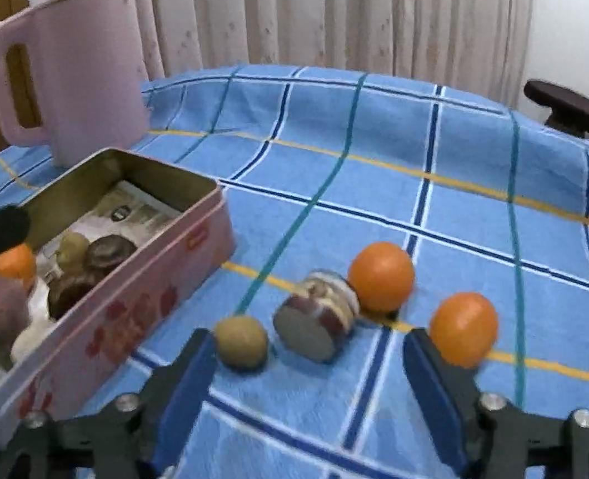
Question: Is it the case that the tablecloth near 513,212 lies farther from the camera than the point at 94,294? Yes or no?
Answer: Yes

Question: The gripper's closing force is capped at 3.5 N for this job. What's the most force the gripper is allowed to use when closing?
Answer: 3.5 N

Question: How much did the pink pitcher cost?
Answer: Can't tell from the photo.

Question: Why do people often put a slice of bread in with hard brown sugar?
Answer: The sugar takes up moisture from the bread and softens again.

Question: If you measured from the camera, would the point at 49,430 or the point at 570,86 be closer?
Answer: The point at 49,430

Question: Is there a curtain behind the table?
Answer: Yes, there is.

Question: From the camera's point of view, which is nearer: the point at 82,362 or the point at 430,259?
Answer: The point at 82,362

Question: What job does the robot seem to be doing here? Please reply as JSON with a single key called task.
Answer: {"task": "sorting small round items between the table and a tin"}

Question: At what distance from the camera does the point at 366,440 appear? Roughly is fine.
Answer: 12 centimeters

